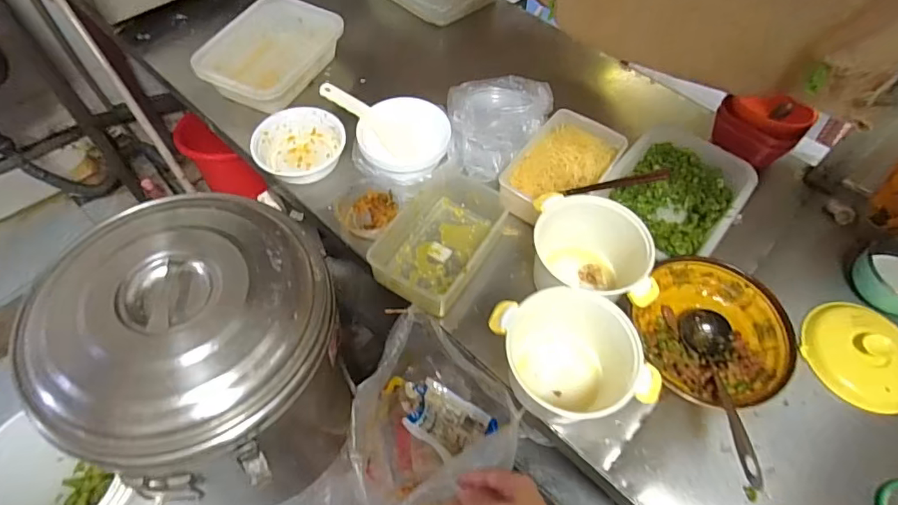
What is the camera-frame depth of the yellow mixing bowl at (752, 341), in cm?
74.3
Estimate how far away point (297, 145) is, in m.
0.941
